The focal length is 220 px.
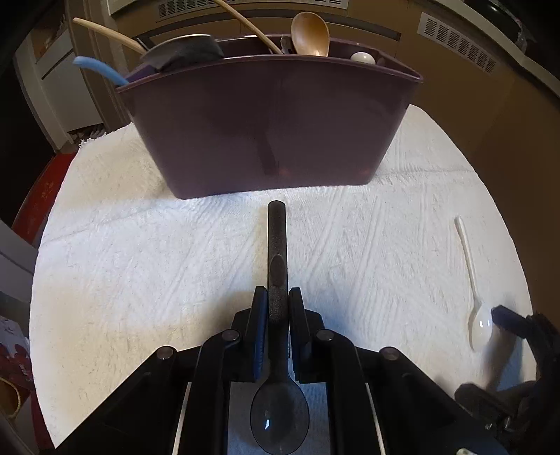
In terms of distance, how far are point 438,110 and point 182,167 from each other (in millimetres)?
751

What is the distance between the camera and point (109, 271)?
13.2 cm

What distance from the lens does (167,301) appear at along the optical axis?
12.5cm

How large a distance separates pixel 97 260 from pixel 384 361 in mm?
207

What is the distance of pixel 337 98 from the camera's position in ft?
0.328

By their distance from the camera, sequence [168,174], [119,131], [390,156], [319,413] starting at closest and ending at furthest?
[319,413]
[168,174]
[390,156]
[119,131]

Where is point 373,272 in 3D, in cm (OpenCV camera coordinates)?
(6.6, 2.4, 13.9)

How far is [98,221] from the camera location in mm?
151

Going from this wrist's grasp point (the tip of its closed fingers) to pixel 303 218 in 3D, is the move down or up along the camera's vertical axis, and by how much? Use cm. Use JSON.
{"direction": "up", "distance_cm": 4.9}

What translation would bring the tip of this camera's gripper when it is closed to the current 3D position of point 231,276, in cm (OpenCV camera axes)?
(-3.0, -1.0, 0.5)

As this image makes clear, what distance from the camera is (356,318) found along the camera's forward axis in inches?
4.91

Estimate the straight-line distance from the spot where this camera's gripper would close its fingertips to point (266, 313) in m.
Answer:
0.026

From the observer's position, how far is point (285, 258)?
0.445ft

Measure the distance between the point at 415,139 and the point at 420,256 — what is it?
0.573 ft

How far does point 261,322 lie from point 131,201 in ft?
0.530

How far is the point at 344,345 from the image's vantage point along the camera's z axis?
7.1 centimetres

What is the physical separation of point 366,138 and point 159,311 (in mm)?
183

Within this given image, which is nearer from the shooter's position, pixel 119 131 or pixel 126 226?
pixel 126 226

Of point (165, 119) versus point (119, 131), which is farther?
point (119, 131)

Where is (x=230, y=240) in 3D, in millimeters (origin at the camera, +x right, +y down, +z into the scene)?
(-33, 2, 147)

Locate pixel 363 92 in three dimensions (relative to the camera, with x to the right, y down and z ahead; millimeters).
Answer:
(48, -83, 95)

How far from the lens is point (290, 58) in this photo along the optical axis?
77mm

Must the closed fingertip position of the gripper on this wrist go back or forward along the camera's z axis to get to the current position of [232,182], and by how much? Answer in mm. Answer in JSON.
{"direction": "forward", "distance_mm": 25}

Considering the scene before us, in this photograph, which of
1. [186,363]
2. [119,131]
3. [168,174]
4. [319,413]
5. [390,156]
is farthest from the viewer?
[119,131]

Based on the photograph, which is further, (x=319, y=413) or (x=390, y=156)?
(x=390, y=156)

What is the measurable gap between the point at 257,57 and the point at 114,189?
0.187 m

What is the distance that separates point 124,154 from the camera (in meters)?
0.193
